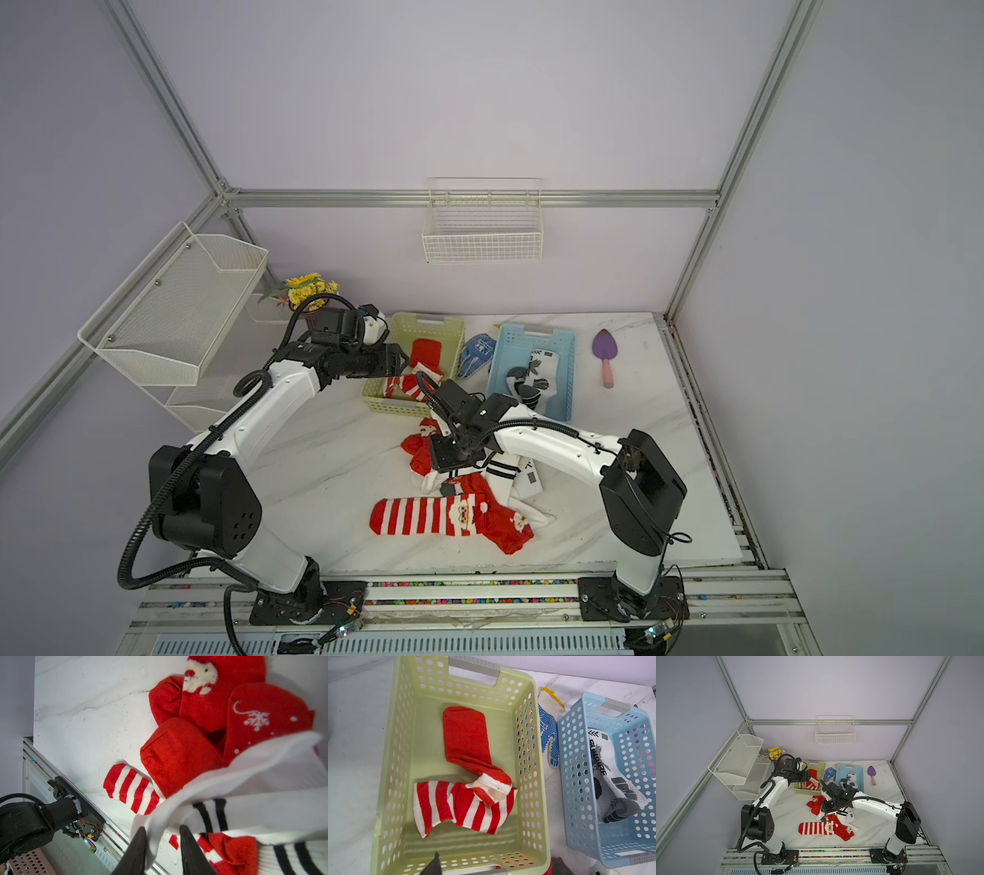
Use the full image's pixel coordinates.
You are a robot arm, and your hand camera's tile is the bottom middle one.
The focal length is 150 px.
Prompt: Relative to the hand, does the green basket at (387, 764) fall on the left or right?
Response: left

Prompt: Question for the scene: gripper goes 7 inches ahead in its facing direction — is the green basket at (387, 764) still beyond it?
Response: no

